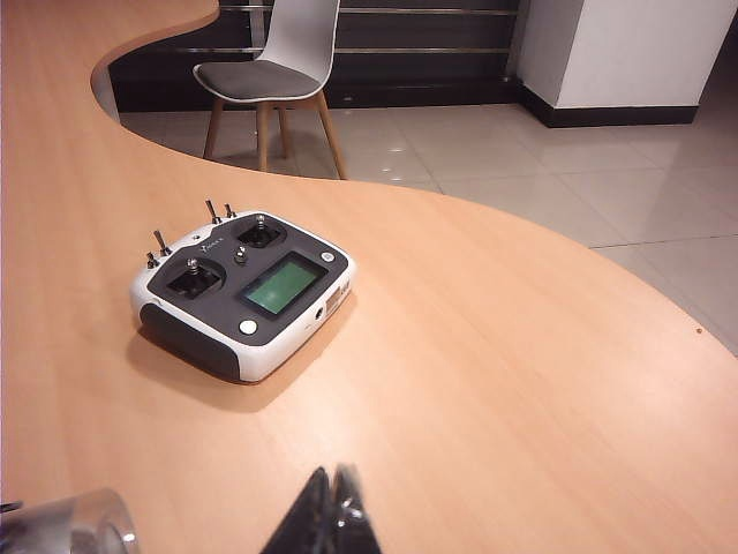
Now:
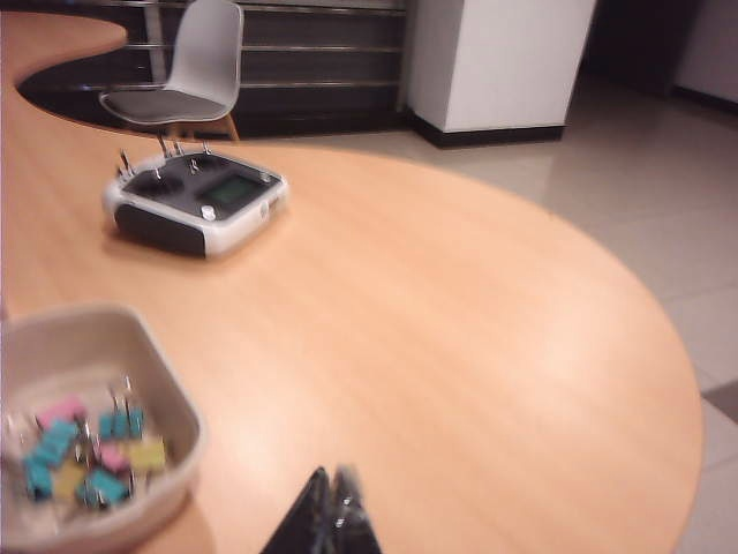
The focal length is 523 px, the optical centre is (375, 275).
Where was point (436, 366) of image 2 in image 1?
out of view
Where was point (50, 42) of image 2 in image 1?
[139, 19]
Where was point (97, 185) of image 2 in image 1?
[143, 239]
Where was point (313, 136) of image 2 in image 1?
[409, 107]
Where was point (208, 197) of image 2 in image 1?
[252, 301]
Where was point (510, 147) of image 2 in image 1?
[630, 128]
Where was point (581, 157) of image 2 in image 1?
[715, 146]
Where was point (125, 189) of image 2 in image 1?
[153, 282]
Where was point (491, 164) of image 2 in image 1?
[606, 149]
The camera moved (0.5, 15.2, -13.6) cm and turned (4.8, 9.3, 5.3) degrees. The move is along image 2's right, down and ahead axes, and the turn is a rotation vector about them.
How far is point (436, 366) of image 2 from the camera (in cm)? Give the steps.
Match in image 1: out of view, so can't triangulate
Estimated depth ≈ 42.6 cm
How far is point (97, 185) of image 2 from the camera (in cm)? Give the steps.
Match in image 1: (143, 239)
Lens distortion: small
Without the rotation = (143, 239) rotated by (-4.8, -9.3, -5.3) degrees = (32, 309)
Parallax in y = 309 - 185 = 124 px
Pixels from centre = 309 - 275 = 34 px
Depth = (focal length * move down - pixels from centre * move ahead) / parallax = (523 * 15.2 - 34 * (-13.6)) / 124 = (7949.6 - (-462.4)) / 124 = 8412 / 124 = 67.8 cm
